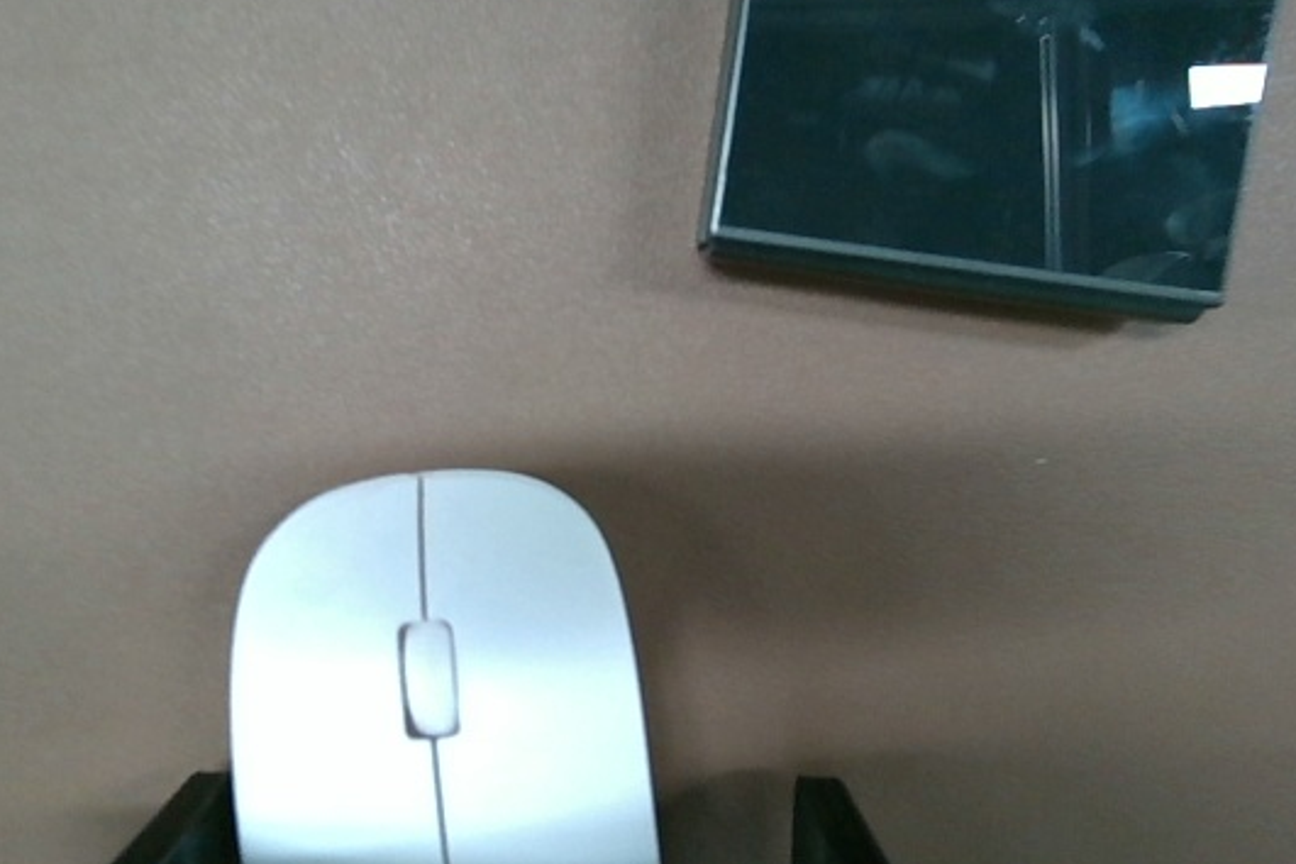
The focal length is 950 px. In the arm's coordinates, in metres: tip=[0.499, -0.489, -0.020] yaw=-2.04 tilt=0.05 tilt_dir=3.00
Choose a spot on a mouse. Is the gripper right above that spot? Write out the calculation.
Mouse: pixel (450, 823)
Where the gripper would land: (519, 800)
Gap right in the picture ≈ -0.007 m
Gap up in the picture ≈ 0.018 m (measured in the arm's xy plane; from this camera angle, the point appears below the landing spot)
Picture right, in the arm's axes = (cos(yaw), sin(yaw)) = (cos(-2.04), sin(-2.04)) = (-0.452, -0.892)
Picture up, in the arm's axes = (-sin(yaw), cos(yaw)) = (0.892, -0.452)
Move = gap right * picture right + gap up * picture up = -0.007 * (-0.452, -0.892) + 0.018 * (0.892, -0.452) = (0.019, -0.002) m
Target = tip + move = (0.499, -0.489) + (0.019, -0.002) = (0.518, -0.491) m
Distance to move = sqrt(0.019^2 + (-0.002)^2) = 0.019 m
Lined up (within 0.02 m)? 0.019 < 0.02, so yes
